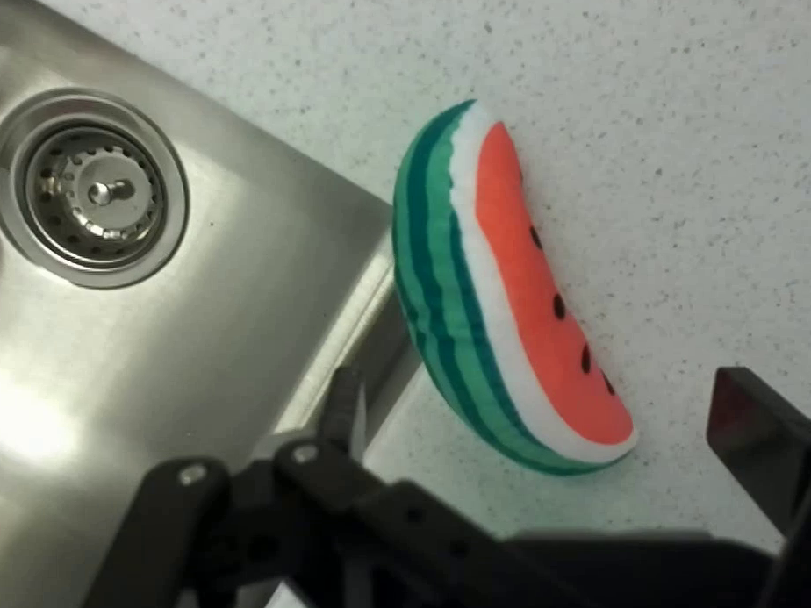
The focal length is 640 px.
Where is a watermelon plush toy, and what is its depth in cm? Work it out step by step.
Location: (523, 384)
Endpoints: (417, 136), (562, 474)
Size in pixels = √((562 − 417)² + (474 − 136)²) = 368 px
True size ≈ 11.9 cm
Distance = focal length × true size / size in pixels = 640 × 11.9 / 368 = 20.7 cm
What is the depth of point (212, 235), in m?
0.394
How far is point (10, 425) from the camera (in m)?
0.416
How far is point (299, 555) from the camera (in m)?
0.117
